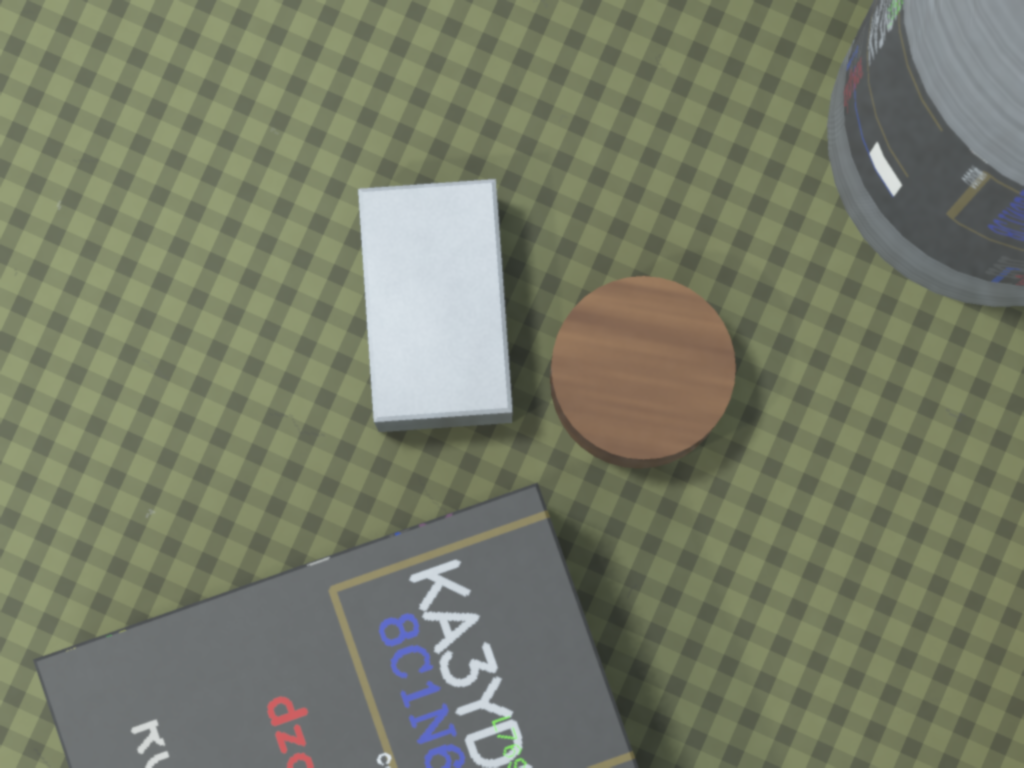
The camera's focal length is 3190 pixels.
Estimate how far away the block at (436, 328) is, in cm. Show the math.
True span ≈ 6.0 cm
Edge pixels: (426, 184), (443, 427)
Apparent span = √((443 − 426)² + (427 − 184)²) = 244 px
Distance from the camera = focal length × true span ÷ apparent span = 3190 × 6.0 ÷ 244 = 78.4 cm
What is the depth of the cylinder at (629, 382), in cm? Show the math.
True span ≈ 4.6 cm
Edge pixels: (573, 439), (708, 304)
Apparent span = √((708 − 573)² + (439 − 304)²) = 191 px
Distance from the camera = focal length × true span ÷ apparent span = 3190 × 4.6 ÷ 191 = 76.8 cm
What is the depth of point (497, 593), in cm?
73.1
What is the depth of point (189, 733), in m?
0.728
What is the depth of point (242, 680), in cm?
72.9
